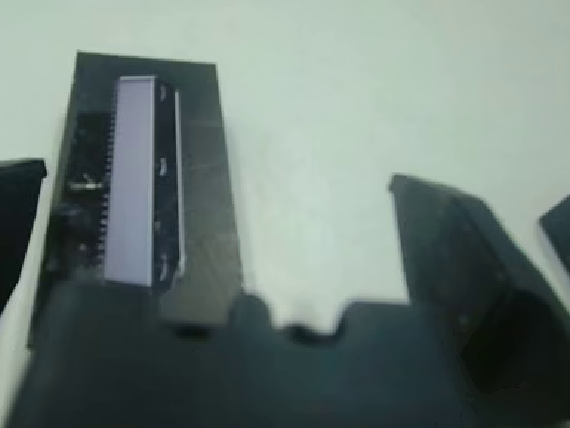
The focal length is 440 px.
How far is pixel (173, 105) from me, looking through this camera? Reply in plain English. The camera is 15.2 centimetres from pixel (173, 105).
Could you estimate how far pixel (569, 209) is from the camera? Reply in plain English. The camera is 18.3 centimetres from pixel (569, 209).
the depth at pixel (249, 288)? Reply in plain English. Roughly 13.9 centimetres from the viewpoint.
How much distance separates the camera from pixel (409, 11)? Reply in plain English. I'd estimate 28.5 centimetres.
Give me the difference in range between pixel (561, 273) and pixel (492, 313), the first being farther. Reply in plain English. Just about 10.4 centimetres.
